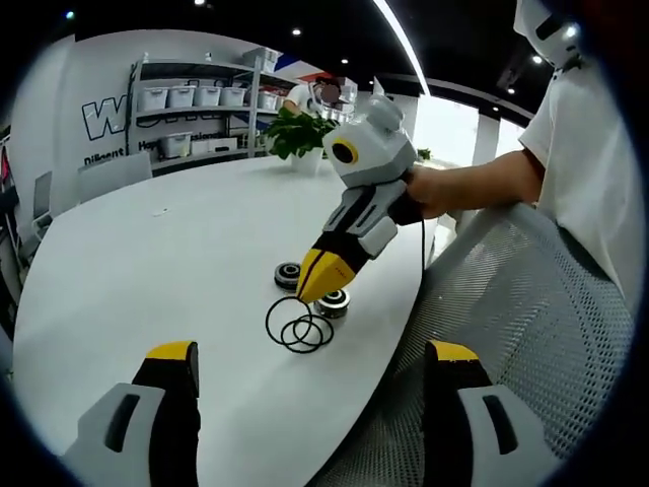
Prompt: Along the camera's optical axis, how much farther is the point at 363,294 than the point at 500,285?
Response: 12.0 cm

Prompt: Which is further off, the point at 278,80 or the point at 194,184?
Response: The point at 278,80

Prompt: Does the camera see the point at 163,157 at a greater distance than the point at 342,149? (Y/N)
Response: Y

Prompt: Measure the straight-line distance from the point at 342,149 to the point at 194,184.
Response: 72.2 cm

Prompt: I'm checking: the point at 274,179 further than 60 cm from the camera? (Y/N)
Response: Y

